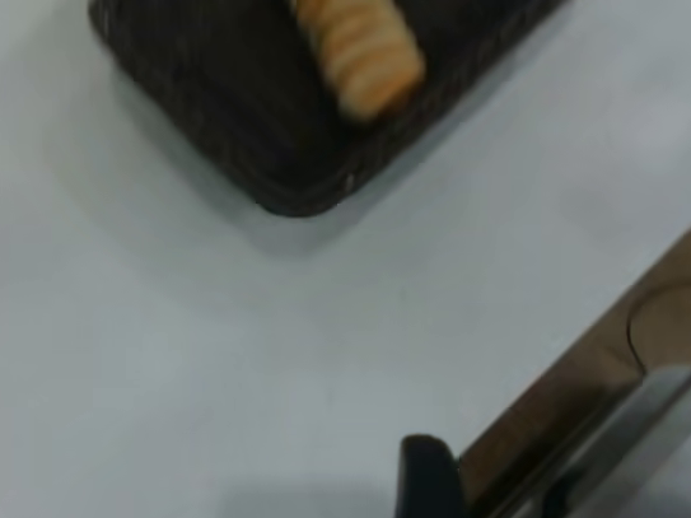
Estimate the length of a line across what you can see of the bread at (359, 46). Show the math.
Physical size: about 6.1 cm
Edges: (320, 65), (407, 25)
Size in the image = sqrt((407 - 320)^2 + (65 - 25)^2) = 96 px
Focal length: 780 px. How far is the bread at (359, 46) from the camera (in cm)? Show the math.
Depth = focal length * physical size / size in the image = 780 * 6.1 / 96 = 49.6 cm
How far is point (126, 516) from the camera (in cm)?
51.2
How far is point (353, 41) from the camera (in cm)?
49.8
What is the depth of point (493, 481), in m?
1.352
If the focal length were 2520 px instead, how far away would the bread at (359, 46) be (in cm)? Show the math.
Depth = focal length * physical size / size in the image = 2520 * 6.1 / 96 = 160.1 cm
